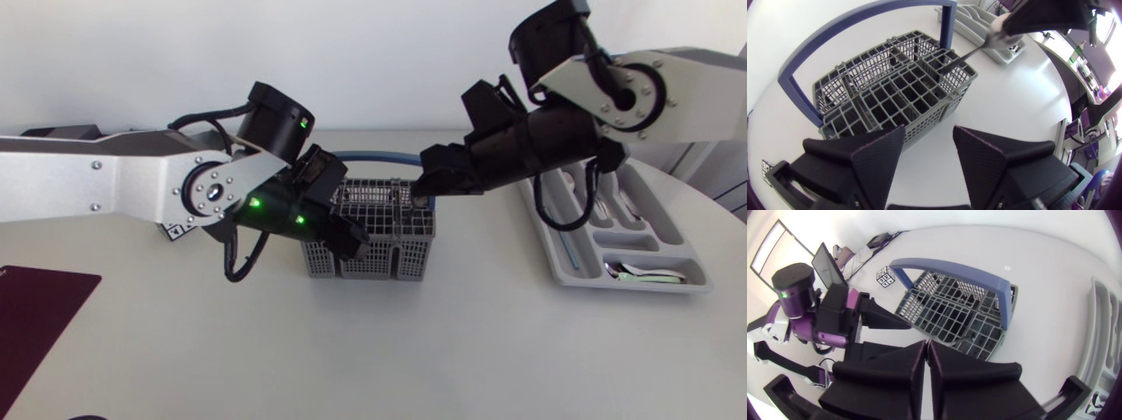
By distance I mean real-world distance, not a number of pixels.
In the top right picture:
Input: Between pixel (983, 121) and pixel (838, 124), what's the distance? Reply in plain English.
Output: The distance of pixel (983, 121) from pixel (838, 124) is about 27.3 cm.
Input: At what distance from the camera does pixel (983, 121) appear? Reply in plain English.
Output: Pixel (983, 121) lies at roughly 27.5 cm from the camera.
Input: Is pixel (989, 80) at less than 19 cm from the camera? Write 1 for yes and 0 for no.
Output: 0
